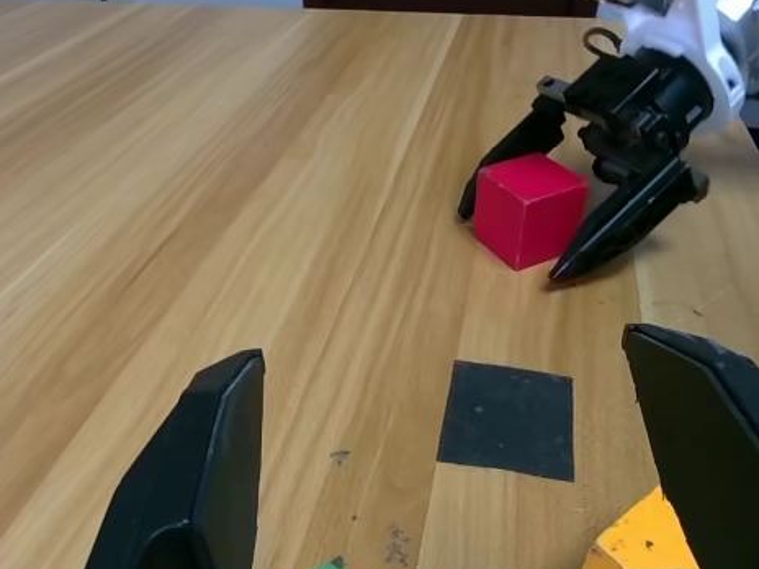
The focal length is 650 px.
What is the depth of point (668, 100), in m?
0.299
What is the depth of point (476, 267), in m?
0.328
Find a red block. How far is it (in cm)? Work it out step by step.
Location: (532, 198)
Opposite edges: (496, 254), (552, 161)
Apparent span = √((552 − 496)² + (254 − 161)²) = 109 px
True span ≈ 5.4 cm
Depth = focal length × true span / apparent span = 650 × 5.4 / 109 = 32.2 cm
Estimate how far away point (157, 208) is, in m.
0.379
